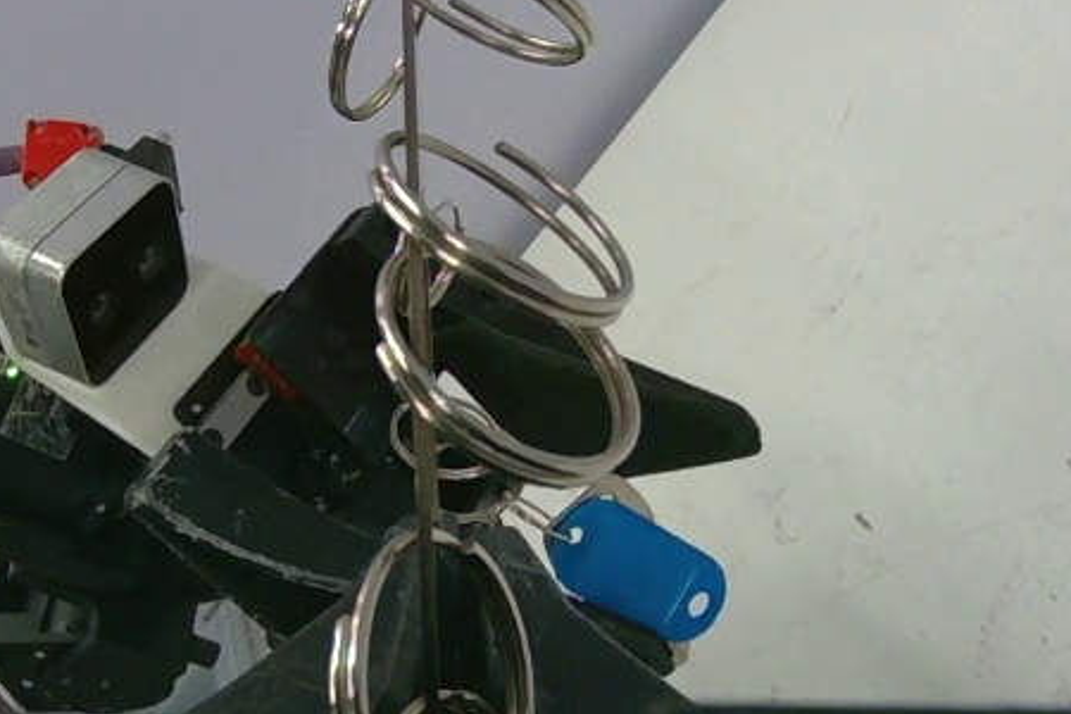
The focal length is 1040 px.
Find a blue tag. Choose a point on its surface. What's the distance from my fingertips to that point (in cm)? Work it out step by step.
Where the fingertips would meet: at (457, 537), depth ≈ 14.9 cm
Blue tag: at (636, 572), depth ≈ 22.7 cm
Forward = object depth − fingertip depth = 22.7 − 14.9 = 7.8 cm
Right of the fingertips ≈ 3.8 cm
Down from the fingertips ≈ 1.7 cm
Distance = √(forward² + right² + down²) = √(7.8² + 3.8² + 1.7²) = 8.8 cm
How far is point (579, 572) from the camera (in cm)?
23.0
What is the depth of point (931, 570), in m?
0.428
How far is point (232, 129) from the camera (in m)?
0.699
